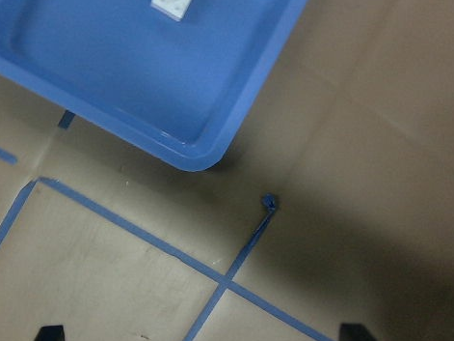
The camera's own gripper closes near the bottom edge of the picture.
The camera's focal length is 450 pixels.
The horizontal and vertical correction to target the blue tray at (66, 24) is twelve centimetres to the left and seventeen centimetres up.
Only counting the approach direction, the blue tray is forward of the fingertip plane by thirty-one centimetres.
